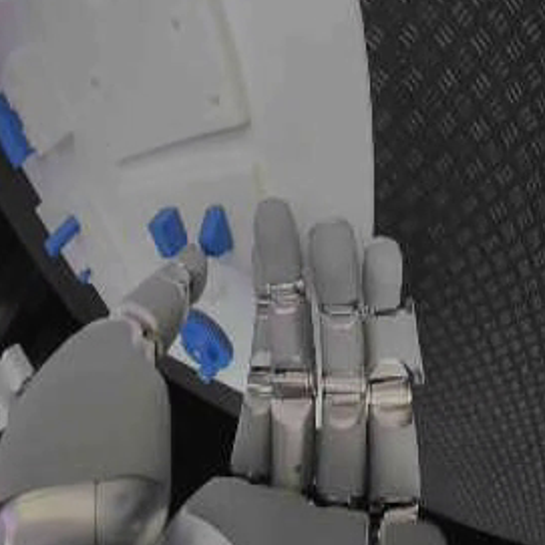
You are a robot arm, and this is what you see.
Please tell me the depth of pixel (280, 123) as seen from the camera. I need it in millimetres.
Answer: Looks like 113 mm.
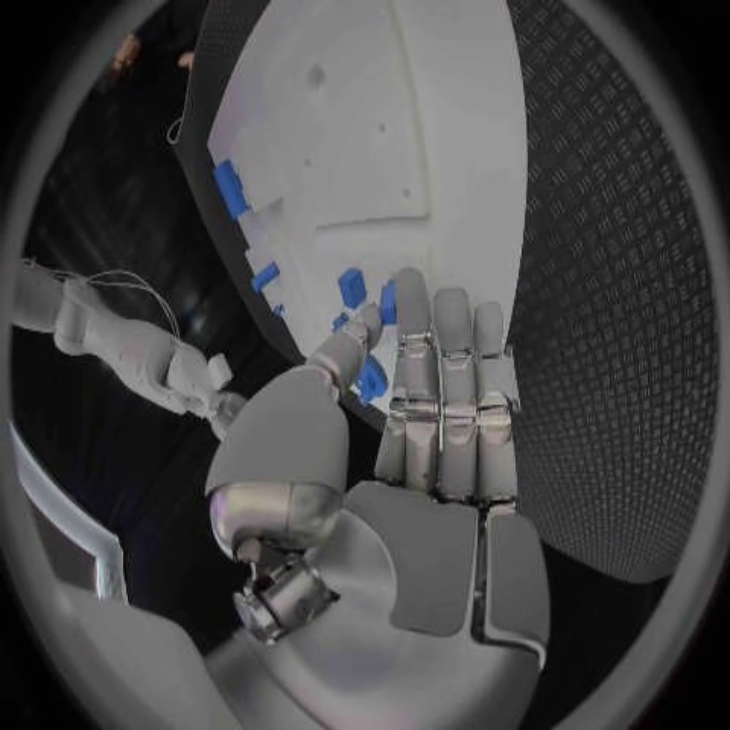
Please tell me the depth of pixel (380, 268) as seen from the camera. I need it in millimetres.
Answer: Looks like 139 mm.
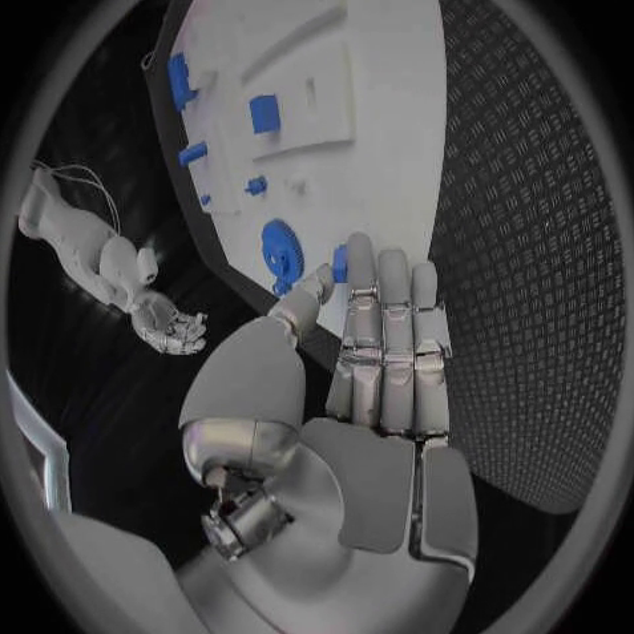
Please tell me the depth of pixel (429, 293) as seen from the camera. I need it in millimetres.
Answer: Looks like 93 mm.
